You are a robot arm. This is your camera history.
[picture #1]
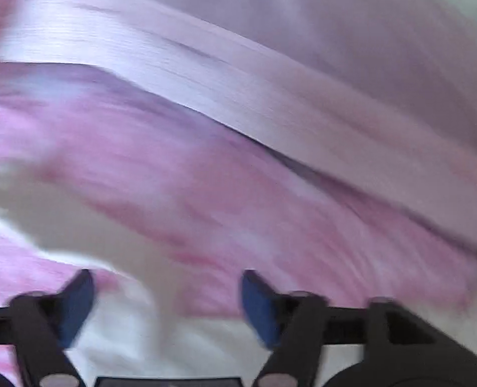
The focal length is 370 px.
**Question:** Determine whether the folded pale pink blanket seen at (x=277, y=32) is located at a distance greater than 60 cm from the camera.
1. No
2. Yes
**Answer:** 1. No

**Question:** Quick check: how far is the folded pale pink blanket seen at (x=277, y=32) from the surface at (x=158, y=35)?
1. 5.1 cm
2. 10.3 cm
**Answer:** 2. 10.3 cm

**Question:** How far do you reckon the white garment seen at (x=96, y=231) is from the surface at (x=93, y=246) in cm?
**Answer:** 1.2 cm

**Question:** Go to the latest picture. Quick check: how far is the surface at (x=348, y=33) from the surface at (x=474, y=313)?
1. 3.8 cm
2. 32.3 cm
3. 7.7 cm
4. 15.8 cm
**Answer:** 2. 32.3 cm

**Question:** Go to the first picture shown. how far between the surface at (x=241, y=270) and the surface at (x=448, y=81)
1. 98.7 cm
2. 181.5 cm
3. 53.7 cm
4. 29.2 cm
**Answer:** 4. 29.2 cm

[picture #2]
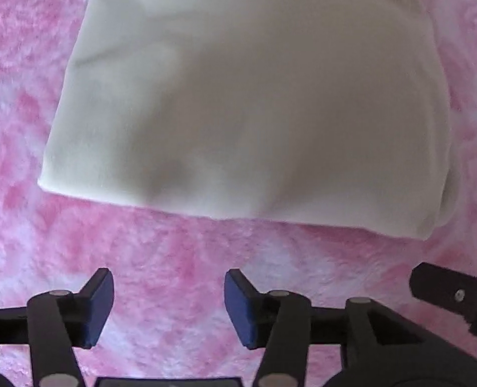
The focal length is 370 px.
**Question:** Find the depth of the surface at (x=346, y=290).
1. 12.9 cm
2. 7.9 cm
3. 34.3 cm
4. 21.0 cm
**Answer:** 4. 21.0 cm

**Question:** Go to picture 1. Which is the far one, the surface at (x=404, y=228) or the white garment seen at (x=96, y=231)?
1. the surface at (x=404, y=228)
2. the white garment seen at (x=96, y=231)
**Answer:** 1. the surface at (x=404, y=228)

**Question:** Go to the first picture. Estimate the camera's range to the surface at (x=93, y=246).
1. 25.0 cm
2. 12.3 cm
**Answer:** 1. 25.0 cm

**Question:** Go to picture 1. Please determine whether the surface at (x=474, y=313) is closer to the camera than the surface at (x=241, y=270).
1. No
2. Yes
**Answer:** 1. No

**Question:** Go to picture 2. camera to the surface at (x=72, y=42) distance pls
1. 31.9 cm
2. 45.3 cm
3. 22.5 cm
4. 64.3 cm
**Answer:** 3. 22.5 cm

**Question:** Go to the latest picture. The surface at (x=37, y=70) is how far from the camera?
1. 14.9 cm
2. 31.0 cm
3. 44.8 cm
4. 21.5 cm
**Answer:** 4. 21.5 cm

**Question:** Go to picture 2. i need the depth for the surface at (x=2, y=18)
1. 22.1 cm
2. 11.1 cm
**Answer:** 1. 22.1 cm

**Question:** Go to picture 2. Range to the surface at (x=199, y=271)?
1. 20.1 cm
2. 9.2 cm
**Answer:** 1. 20.1 cm

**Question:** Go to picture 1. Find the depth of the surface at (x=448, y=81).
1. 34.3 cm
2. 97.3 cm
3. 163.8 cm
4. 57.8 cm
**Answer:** 1. 34.3 cm

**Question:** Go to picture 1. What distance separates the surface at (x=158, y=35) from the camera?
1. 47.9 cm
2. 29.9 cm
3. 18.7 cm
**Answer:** 2. 29.9 cm

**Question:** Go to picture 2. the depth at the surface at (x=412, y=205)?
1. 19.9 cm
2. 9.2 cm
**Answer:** 1. 19.9 cm

